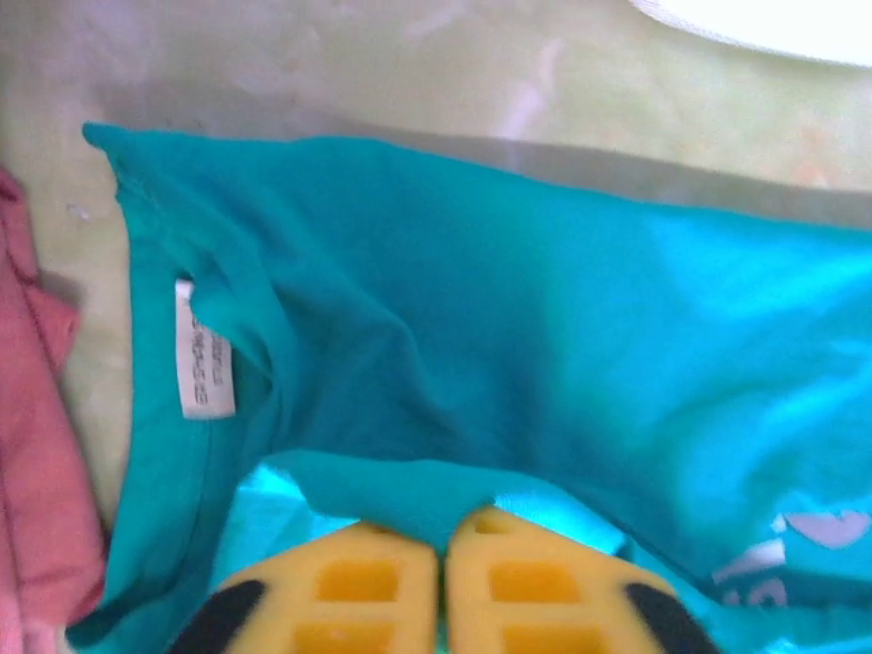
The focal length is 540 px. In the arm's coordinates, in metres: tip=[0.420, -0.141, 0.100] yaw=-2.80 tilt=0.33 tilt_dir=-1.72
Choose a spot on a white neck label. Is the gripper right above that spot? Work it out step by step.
White neck label: pixel (205, 348)
Spot straight below the gripper: (405, 373)
Gap right in the picture: about -0.061 m
Gap up in the picture: about 0.008 m
Picture right, in the arm's axes = (cos(yaw), sin(yaw)) = (cos(-2.80), sin(-2.80)) = (-0.942, -0.335)
Picture up, in the arm's axes = (-sin(yaw), cos(yaw)) = (0.335, -0.942)
Move = gap right * picture right + gap up * picture up = -0.061 * (-0.942, -0.335) + 0.008 * (0.335, -0.942) = (0.060, 0.013) m
New position = tip + move = (0.420, -0.141) + (0.060, 0.013) = (0.480, -0.128) m
Distance to move = sqrt(0.060^2 + 0.013^2) = 0.061 m
Lined up (within 0.02 m)? 0.061 >= 0.02, so no
